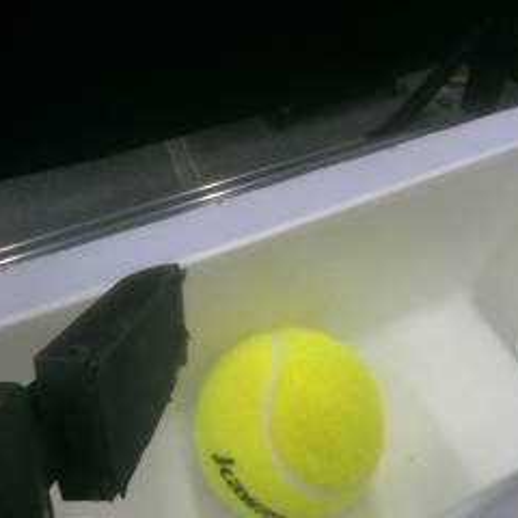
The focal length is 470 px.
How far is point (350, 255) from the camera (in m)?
0.17
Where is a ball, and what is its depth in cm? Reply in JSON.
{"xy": [290, 421], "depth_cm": 14.5}
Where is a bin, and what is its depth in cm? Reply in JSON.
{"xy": [460, 216], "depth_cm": 18.8}
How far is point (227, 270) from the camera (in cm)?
15.2
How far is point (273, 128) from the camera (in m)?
1.48
